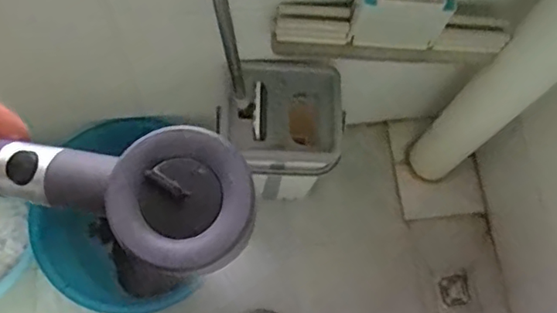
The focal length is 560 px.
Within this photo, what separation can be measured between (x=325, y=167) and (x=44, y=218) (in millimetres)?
653

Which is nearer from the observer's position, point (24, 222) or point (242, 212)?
point (242, 212)

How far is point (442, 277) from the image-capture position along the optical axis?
53.08 inches

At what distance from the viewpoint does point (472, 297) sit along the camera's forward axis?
1323mm

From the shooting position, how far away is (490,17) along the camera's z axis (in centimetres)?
91.4

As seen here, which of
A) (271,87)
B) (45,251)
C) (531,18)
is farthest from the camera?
(45,251)

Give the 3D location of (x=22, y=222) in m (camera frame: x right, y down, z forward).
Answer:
(-0.580, 0.150, 1.240)

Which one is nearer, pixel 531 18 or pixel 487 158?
pixel 531 18

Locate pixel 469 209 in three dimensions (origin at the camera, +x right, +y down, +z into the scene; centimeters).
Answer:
(46.5, 13.0, 137.8)

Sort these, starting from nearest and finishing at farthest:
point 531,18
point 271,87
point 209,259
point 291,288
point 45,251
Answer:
point 209,259 → point 531,18 → point 271,87 → point 45,251 → point 291,288

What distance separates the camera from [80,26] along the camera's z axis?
0.90 metres

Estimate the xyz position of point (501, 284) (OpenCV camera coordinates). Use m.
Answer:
(0.521, 0.300, 1.320)

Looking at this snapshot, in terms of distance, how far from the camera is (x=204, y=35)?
946 millimetres

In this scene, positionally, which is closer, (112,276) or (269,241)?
(112,276)

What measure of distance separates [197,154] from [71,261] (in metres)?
1.08

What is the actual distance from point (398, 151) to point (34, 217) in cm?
88.9

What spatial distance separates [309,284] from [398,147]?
1.342 feet

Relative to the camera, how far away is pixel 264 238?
54.97 inches

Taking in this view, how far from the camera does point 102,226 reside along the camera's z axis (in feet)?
4.22

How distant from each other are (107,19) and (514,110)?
0.74m

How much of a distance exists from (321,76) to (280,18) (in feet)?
0.70

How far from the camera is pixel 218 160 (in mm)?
272

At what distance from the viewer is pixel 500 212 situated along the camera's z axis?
1.35m
